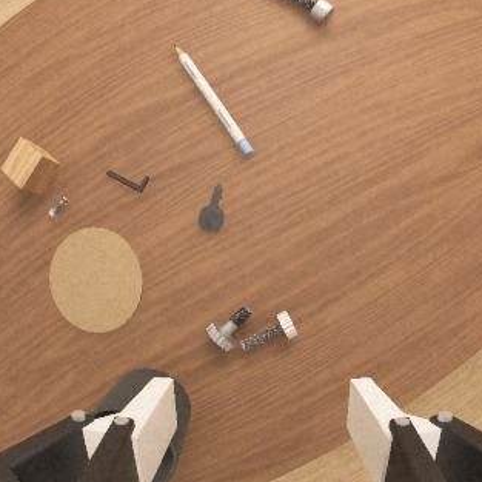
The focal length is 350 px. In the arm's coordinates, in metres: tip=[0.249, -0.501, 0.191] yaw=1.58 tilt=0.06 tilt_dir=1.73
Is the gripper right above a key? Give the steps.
Key: pixel (213, 213)
Going straight down, the gripper lands at: (250, 319)
Offset right in the image ≈ -0.033 m
Offset up in the image ≈ 0.094 m
Image right, in the arm's axes = (cos(yaw), sin(yaw)) = (cos(1.58), sin(1.58)) = (-0.009, 1.000)
Image up, in the arm's axes = (-sin(yaw), cos(yaw)) = (-1.000, -0.009)
Move = offset right × image right + offset up × image up = -0.033 × (-0.009, 1.000) + 0.094 × (-1.000, -0.009) = (-0.094, -0.034) m
New position = tip + move = (0.249, -0.501) + (-0.094, -0.034) = (0.155, -0.535) m
Length of the move = √((-0.094)² + (-0.034)²) = 0.100 m
Lined up (within 0.02 m)? 0.100 ≥ 0.02, so no
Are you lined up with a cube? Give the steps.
Cube: pixel (30, 167)
Going straight down, the gripper lands at: (250, 319)
Offset right in the image ≈ -0.201 m
Offset up in the image ≈ 0.138 m
Image right, in the arm's axes = (cos(yaw), sin(yaw)) = (cos(1.58), sin(1.58)) = (-0.009, 1.000)
Image up, in the arm's axes = (-sin(yaw), cos(yaw)) = (-1.000, -0.009)
Move = offset right × image right + offset up × image up = -0.201 × (-0.009, 1.000) + 0.138 × (-1.000, -0.009) = (-0.136, -0.202) m
New position = tip + move = (0.249, -0.501) + (-0.136, -0.202) = (0.113, -0.703) m
Length of the move = √((-0.136)² + (-0.202)²) = 0.244 m
Lined up (within 0.02 m)? 0.244 ≥ 0.02, so no
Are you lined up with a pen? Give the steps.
Pen: pixel (214, 102)
Going straight down, the gripper lands at: (250, 319)
Offset right in the image ≈ -0.033 m
Offset up in the image ≈ 0.196 m
Image right, in the arm's axes = (cos(yaw), sin(yaw)) = (cos(1.58), sin(1.58)) = (-0.009, 1.000)
Image up, in the arm's axes = (-sin(yaw), cos(yaw)) = (-1.000, -0.009)
Move = offset right × image right + offset up × image up = -0.033 × (-0.009, 1.000) + 0.196 × (-1.000, -0.009) = (-0.196, -0.035) m
New position = tip + move = (0.249, -0.501) + (-0.196, -0.035) = (0.053, -0.536) m
Length of the move = √((-0.196)² + (-0.035)²) = 0.199 m
Lined up (within 0.02 m)? 0.199 ≥ 0.02, so no
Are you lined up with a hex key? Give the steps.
Hex key: pixel (130, 184)
Going straight down, the gripper lands at: (250, 319)
Offset right in the image ≈ -0.110 m
Offset up in the image ≈ 0.122 m
Image right, in the arm's axes = (cos(yaw), sin(yaw)) = (cos(1.58), sin(1.58)) = (-0.009, 1.000)
Image up, in the arm's axes = (-sin(yaw), cos(yaw)) = (-1.000, -0.009)
Move = offset right × image right + offset up × image up = -0.110 × (-0.009, 1.000) + 0.122 × (-1.000, -0.009) = (-0.121, -0.111) m
New position = tip + move = (0.249, -0.501) + (-0.121, -0.111) = (0.128, -0.612) m
Length of the move = √((-0.121)² + (-0.111)²) = 0.164 m
Lined up (within 0.02 m)? 0.164 ≥ 0.02, so no
